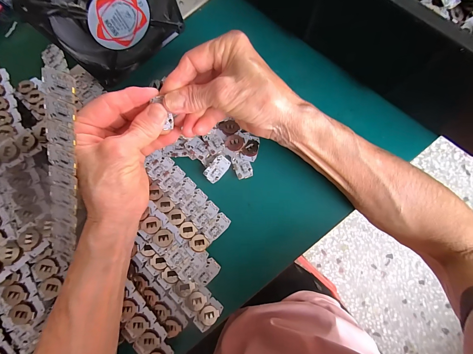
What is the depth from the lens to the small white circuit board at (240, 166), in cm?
25.5
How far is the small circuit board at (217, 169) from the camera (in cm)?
25.5
